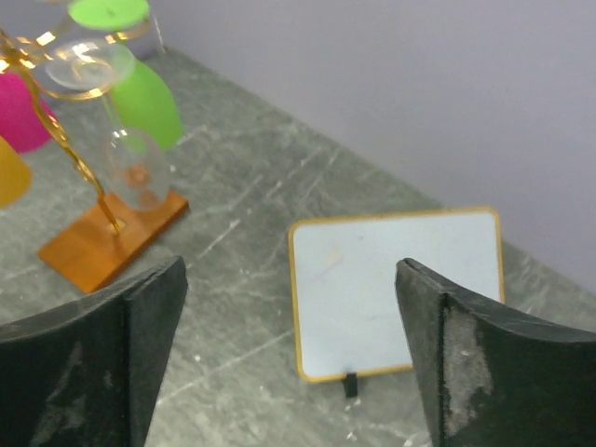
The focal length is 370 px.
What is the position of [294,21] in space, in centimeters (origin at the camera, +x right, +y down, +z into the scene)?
(-1.8, -35.1, 64.1)

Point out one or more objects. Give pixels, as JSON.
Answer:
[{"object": "board", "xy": [391, 279]}]

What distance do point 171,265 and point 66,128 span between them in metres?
0.777

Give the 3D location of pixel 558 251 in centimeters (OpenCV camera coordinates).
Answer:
(41.6, 5.1, 59.5)

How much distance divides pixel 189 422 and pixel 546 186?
595 millimetres

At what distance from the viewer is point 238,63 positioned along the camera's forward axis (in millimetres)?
805

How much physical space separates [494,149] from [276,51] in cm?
44.1

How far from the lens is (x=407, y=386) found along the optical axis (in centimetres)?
50.3

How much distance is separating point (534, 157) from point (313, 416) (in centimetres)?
47.2

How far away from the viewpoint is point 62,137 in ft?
1.439

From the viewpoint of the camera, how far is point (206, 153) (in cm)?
72.5

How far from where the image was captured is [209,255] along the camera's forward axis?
0.598 m

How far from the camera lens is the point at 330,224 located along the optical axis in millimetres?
477

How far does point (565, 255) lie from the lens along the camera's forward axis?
23.22 inches

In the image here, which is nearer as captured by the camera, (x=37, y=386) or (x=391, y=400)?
(x=37, y=386)

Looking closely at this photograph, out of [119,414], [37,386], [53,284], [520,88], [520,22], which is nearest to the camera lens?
[37,386]

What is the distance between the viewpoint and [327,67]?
66.0 centimetres

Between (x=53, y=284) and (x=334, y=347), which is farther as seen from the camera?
(x=53, y=284)
